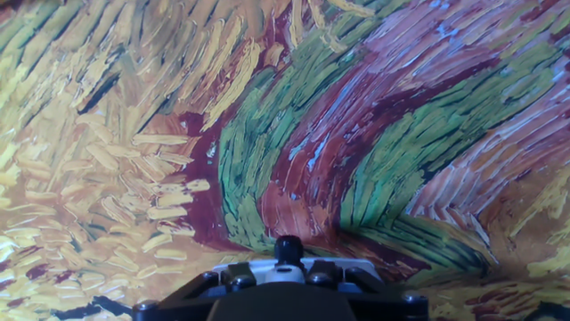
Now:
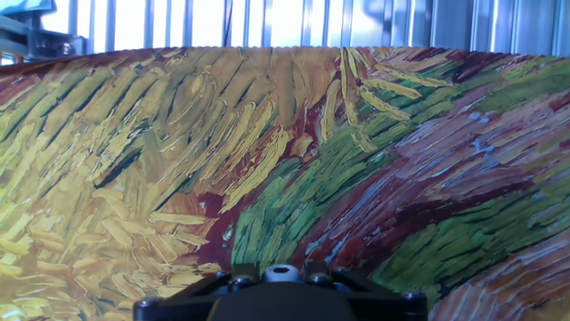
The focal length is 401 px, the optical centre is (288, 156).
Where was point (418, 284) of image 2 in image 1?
[401, 173]
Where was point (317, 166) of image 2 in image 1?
[291, 73]
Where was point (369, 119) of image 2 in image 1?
[335, 20]
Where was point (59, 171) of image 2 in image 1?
[40, 100]
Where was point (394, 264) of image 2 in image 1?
[377, 157]
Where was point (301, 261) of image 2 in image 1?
[286, 166]
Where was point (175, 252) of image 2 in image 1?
[162, 172]
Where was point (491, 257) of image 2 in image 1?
[469, 136]
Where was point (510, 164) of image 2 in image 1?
[476, 44]
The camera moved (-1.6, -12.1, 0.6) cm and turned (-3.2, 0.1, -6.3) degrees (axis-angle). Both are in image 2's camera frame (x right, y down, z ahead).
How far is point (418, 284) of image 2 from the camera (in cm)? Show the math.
Same point in image 1: (401, 173)
Lens distortion: small
Corrected for the turn = (401, 173) rotated by (3.2, -0.1, 6.3) degrees = (399, 163)
Disparity in y = 163 - 284 = -121 px
Pixels from centre = 163 - 156 = 7 px
Depth = (focal length * move down - pixels from centre * move ahead) / disparity = (401 * (-12.1) - 7 * 0.6) / (-121) = (-4852.1 - 4.2) / (-121) = -4856.3 / (-121) = 40.1 cm
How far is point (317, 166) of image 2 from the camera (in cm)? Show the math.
Same point in image 1: (291, 73)
Lens distortion: small
Corrected for the turn = (291, 73) rotated by (3.2, -0.1, 6.3) degrees = (301, 50)
Disparity in y = 50 - 166 = -116 px
Pixels from centre = 50 - 156 = -106 px
Depth = (focal length * move down - pixels from centre * move ahead) / disparity = (401 * (-12.1) - (-106) * 0.6) / (-116) = (-4852.1 - (-63.6)) / (-116) = -4788.5 / (-116) = 41.3 cm
